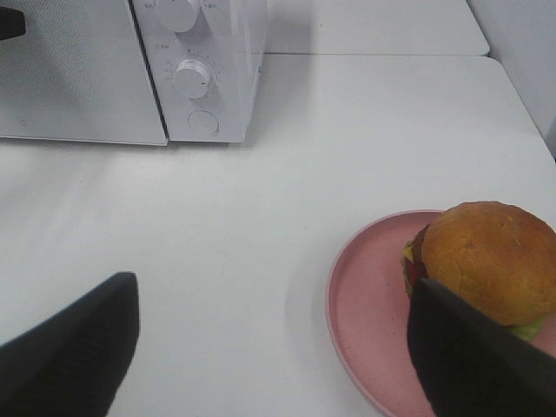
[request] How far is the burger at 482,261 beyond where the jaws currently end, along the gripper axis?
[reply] approximately 15.7 cm
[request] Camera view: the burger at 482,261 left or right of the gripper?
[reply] right
